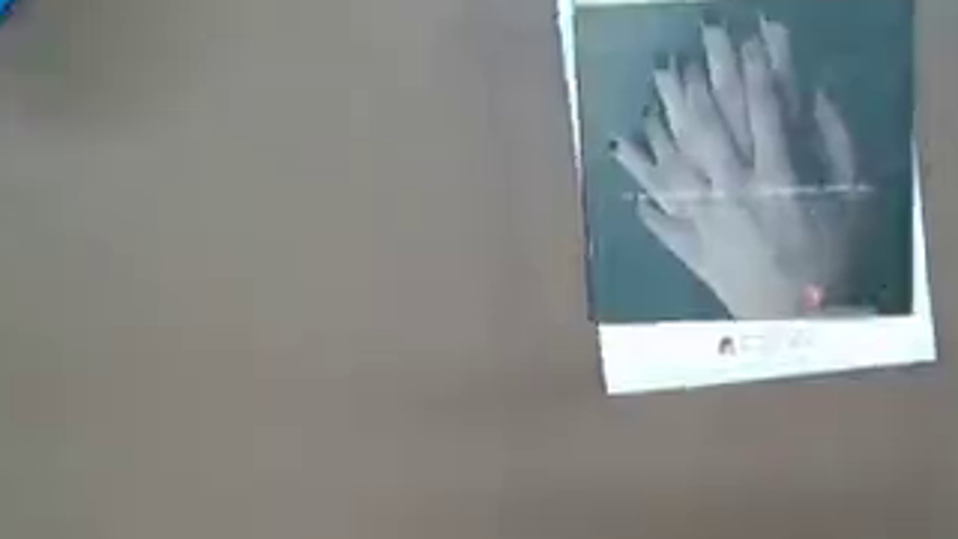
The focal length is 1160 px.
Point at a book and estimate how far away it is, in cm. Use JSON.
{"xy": [731, 25], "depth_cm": 56.6}
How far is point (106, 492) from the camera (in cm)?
68.9
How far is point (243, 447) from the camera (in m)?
0.68
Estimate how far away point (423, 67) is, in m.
0.64
